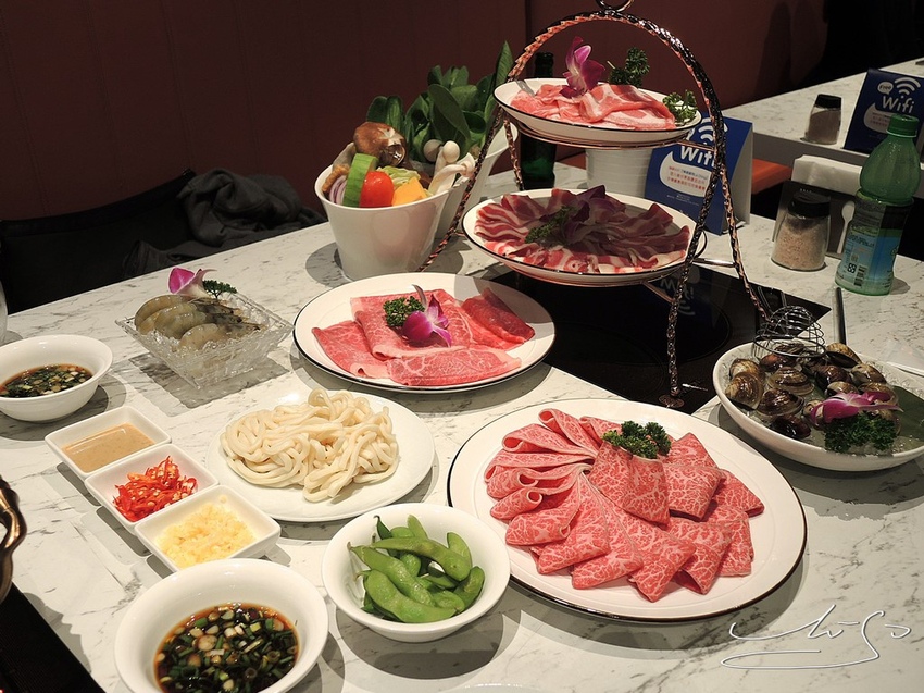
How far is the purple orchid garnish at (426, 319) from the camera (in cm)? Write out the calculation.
Edges: (416, 284), (416, 346)
Physical size ≈ 6.7 cm
Apparent size = 346 - 284 = 62 px
Focal length ≈ 750 px
Depth = focal length · physical size / apparent size = 750 · 6.7 / 62 = 81.0 cm
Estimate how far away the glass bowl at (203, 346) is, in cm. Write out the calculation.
Edges: (120, 327), (291, 327)
Physical size ≈ 18.1 cm
Apparent size = 291 - 120 = 171 px
Depth = focal length · physical size / apparent size = 750 · 18.1 / 171 = 79.4 cm
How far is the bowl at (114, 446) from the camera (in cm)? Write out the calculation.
Edges: (45, 439), (170, 440)
Physical size ≈ 10.9 cm
Apparent size = √((170 - 45)² + (440 - 439)²) = 125 px
Depth = focal length · physical size / apparent size = 750 · 10.9 / 125 = 65.4 cm
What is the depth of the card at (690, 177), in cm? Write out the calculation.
Edges: (707, 117), (707, 231)
Physical size ≈ 19.0 cm
Apparent size = 231 - 117 = 114 px
Depth = focal length · physical size / apparent size = 750 · 19.0 / 114 = 125.0 cm
